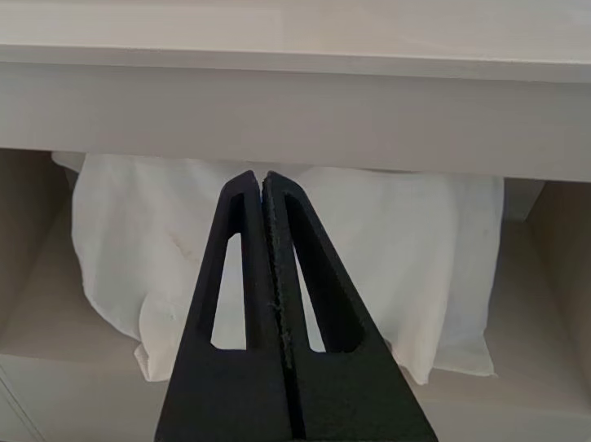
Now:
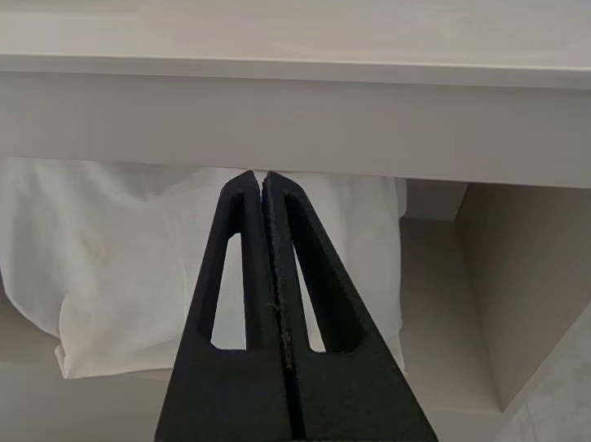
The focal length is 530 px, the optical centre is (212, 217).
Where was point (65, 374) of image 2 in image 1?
[148, 377]
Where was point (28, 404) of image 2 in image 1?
[97, 406]
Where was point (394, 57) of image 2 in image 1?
[589, 55]
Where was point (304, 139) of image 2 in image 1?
[469, 140]
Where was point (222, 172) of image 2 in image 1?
[338, 171]
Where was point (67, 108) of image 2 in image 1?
[220, 106]
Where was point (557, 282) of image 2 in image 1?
out of view
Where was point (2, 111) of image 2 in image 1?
[147, 108]
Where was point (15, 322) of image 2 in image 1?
[89, 323]
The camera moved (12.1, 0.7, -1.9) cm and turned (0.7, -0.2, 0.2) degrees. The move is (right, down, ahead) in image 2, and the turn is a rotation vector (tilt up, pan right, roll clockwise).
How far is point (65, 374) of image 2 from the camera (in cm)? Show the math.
Match in image 1: (148, 377)
Lens distortion: small
Without the rotation = (148, 377) rotated by (-0.7, 0.2, -0.2) degrees = (150, 384)
Shift in x = 150 − 65 = 85 px
Pixels from centre = 150 − 212 = -62 px
Depth = (focal length × move right − pixels from centre × move ahead) ÷ shift = (530 × 12.1 − (-62) × (-1.9)) ÷ 85 = (6413 − 117.8) ÷ 85 = 6295.2 ÷ 85 = 74.1 cm
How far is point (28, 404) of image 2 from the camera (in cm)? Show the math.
Match in image 1: (97, 406)
Lens distortion: small
Without the rotation = (97, 406) rotated by (-0.7, 0.2, -0.2) degrees = (99, 414)
Shift in x = 99 − 28 = 71 px
Pixels from centre = 99 − 212 = -113 px
Depth = (focal length × move right − pixels from centre × move ahead) ÷ shift = (530 × 12.1 − (-113) × (-1.9)) ÷ 71 = (6413 − 214.7) ÷ 71 = 6198.3 ÷ 71 = 87.3 cm
